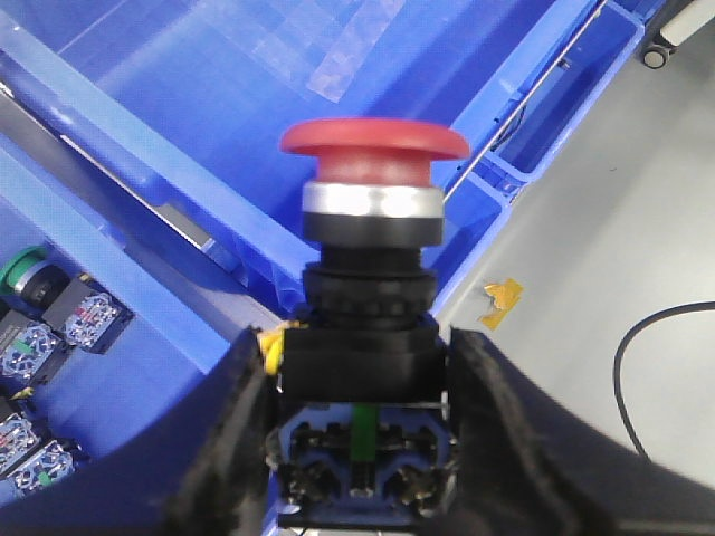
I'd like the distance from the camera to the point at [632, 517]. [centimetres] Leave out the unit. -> 5.6
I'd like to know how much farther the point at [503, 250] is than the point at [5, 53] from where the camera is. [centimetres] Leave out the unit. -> 102.0
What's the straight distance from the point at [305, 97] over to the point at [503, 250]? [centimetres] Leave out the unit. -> 92.5
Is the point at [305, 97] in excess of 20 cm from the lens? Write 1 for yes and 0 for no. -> 1
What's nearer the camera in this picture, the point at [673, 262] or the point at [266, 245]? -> point at [266, 245]
